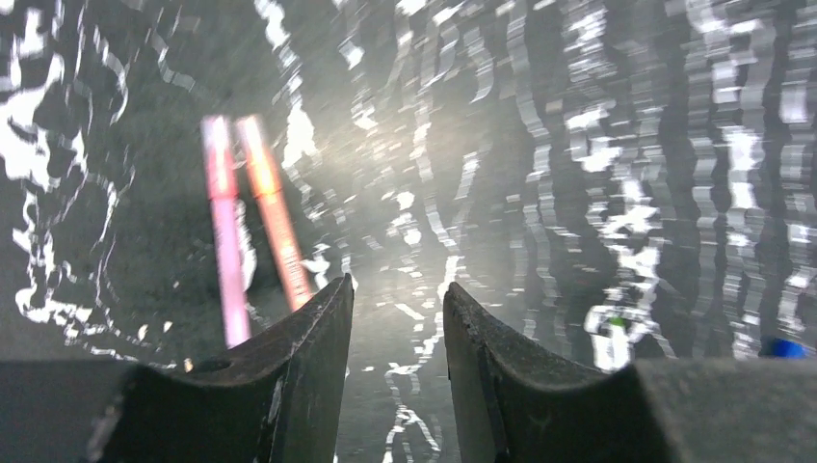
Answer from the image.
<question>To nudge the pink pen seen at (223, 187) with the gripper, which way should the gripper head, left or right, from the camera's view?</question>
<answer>left</answer>
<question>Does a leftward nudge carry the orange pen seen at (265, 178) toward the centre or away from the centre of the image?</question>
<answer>away from the centre</answer>
